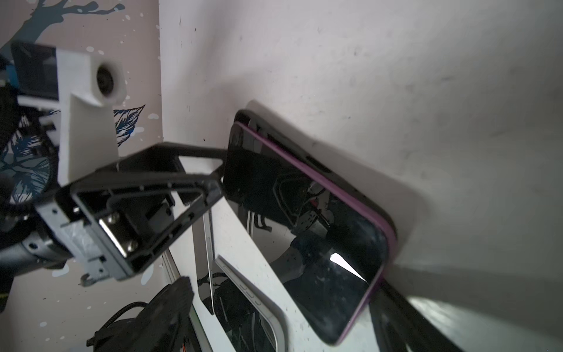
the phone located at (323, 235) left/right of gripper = Right.
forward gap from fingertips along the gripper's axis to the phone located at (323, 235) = 18 millimeters.
